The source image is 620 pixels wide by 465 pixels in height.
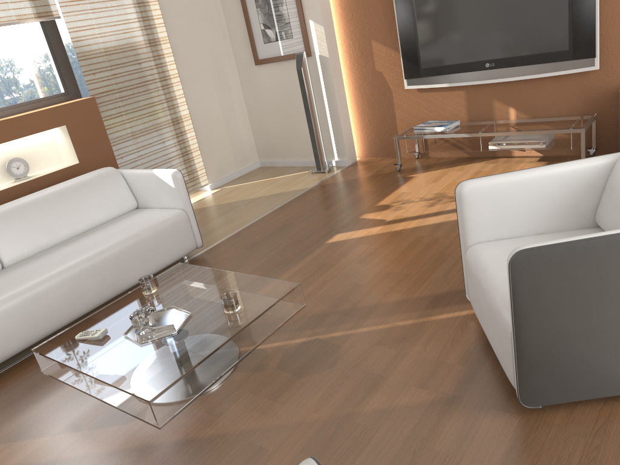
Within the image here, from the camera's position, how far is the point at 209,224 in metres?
4.60

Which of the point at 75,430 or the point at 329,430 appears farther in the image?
the point at 75,430

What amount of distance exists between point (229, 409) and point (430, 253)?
1.57 metres

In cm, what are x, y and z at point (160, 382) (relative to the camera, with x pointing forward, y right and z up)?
(201, -56, -56)

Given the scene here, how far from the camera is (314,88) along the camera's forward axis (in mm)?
5319

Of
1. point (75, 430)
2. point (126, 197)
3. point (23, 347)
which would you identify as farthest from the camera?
point (126, 197)

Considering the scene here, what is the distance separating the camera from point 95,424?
2345 mm

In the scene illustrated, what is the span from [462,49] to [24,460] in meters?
4.14

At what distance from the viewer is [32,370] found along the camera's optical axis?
288 centimetres

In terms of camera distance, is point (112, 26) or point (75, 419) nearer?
point (75, 419)

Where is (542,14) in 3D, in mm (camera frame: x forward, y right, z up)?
(4016, 1741, 1633)

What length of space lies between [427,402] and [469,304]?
28.7 inches

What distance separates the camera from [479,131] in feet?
14.2

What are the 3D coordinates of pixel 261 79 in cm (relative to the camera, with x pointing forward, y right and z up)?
(567, -51, 162)

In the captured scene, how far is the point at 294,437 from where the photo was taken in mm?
2027

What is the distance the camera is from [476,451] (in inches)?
70.6

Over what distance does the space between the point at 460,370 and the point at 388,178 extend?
2.79 meters

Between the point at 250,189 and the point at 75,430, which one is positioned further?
the point at 250,189

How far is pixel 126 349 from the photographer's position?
229 centimetres

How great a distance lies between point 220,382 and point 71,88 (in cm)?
334

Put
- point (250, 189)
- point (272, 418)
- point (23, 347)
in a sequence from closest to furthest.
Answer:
point (272, 418)
point (23, 347)
point (250, 189)

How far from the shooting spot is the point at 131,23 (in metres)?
4.76

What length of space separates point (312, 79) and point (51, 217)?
2.80 m
